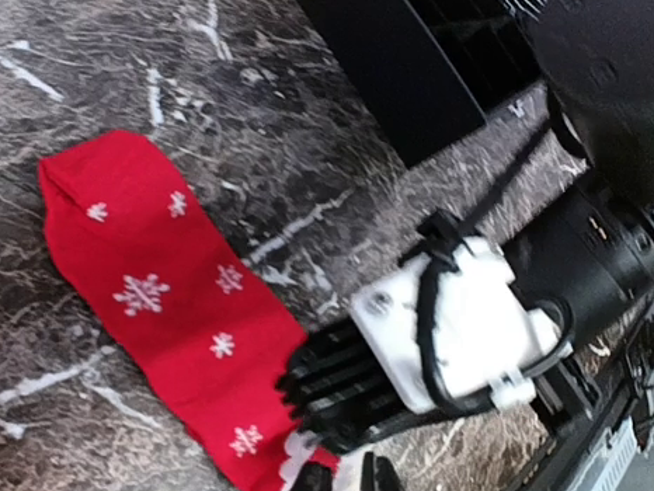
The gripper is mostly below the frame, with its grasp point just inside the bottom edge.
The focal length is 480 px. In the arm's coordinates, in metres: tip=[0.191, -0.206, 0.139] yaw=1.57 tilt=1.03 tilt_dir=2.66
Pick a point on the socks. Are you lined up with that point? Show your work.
Socks: pixel (173, 298)
Going straight down, the gripper lands at: (158, 448)
Offset right in the picture: about 0.000 m
Offset up in the picture: about 0.069 m
Picture right, in the arm's axes = (cos(yaw), sin(yaw)) = (cos(1.57), sin(1.57)) = (0.001, 1.000)
Picture up, in the arm's axes = (-sin(yaw), cos(yaw)) = (-1.000, 0.001)
Move = offset right * picture right + offset up * picture up = 0.000 * (0.001, 1.000) + 0.069 * (-1.000, 0.001) = (-0.069, 0.000) m
New position = tip + move = (0.191, -0.206) + (-0.069, 0.000) = (0.122, -0.206) m
Distance to move = sqrt((-0.069)^2 + 0.000^2) = 0.069 m
Lined up (within 0.02 m)? 0.069 >= 0.02, so no
